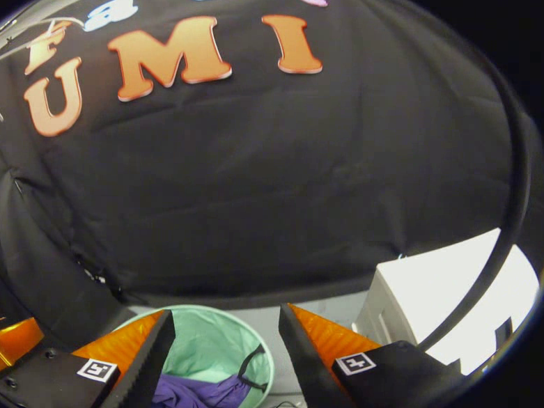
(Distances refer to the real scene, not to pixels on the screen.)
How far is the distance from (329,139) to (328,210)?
0.317m

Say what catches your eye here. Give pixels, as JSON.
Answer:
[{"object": "dark strap", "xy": [243, 368]}]

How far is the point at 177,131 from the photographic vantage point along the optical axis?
0.649m

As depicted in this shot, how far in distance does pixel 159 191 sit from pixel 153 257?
339mm

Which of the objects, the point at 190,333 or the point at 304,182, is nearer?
the point at 190,333

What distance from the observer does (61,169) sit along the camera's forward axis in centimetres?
57.1

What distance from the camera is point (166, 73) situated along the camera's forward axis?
21.38 inches

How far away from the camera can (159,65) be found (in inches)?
20.53

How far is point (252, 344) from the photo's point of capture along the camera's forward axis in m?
0.406

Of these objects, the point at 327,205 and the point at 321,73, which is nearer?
the point at 321,73

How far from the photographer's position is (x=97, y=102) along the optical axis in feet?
1.663

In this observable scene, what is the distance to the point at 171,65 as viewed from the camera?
534 mm

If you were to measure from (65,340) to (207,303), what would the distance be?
0.766 m

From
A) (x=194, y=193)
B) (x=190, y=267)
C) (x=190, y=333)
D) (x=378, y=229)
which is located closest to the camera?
(x=190, y=333)

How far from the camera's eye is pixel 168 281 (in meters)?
0.881

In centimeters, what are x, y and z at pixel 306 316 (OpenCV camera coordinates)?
(2.7, 8.3, 13.1)

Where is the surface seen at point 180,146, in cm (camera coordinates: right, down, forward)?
(-29.5, -22.3, 67.3)

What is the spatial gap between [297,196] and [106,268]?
0.944 meters
